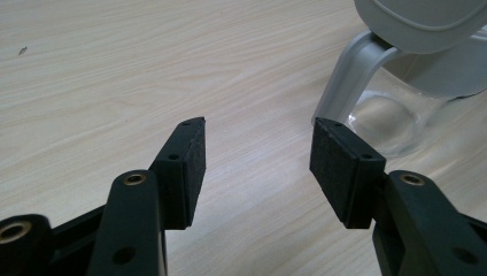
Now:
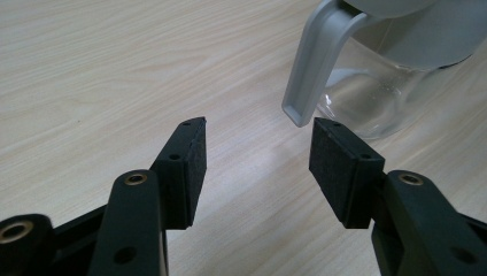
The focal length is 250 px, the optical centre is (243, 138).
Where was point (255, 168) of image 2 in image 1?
[283, 174]
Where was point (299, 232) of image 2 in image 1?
[322, 235]
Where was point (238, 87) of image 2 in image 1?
[268, 101]
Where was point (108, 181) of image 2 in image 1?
hidden
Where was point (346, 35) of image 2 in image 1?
[379, 63]
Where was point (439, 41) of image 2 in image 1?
[459, 75]
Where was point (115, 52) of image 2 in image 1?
[158, 61]
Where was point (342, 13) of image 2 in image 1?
[375, 45]
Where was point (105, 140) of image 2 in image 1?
[149, 139]
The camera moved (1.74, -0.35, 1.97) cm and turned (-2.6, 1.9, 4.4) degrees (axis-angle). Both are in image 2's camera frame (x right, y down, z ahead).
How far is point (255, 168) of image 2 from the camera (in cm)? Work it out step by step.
Same point in image 1: (283, 174)
Lens distortion: small
Corrected for the turn = (283, 174) rotated by (2.6, -1.9, -4.4) degrees = (277, 160)
Disparity in x = 277 - 255 = 22 px
Pixels from centre = 277 - 243 = 34 px
Depth = (focal length * move right - pixels from centre * move ahead) / disparity = (250 * 1.74 - 34 * 1.97) / 22 = (435 - 66.98) / 22 = 368.02 / 22 = 16.7 cm
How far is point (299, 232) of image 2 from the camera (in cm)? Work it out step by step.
Same point in image 1: (322, 235)
Lens distortion: small
Corrected for the turn = (322, 235) rotated by (2.6, -1.9, -4.4) degrees = (318, 215)
Disparity in x = 318 - 299 = 19 px
Pixels from centre = 318 - 243 = 75 px
Depth = (focal length * move right - pixels from centre * move ahead) / disparity = (250 * 1.74 - 75 * 1.97) / 19 = (435 - 147.75) / 19 = 287.25 / 19 = 15.1 cm
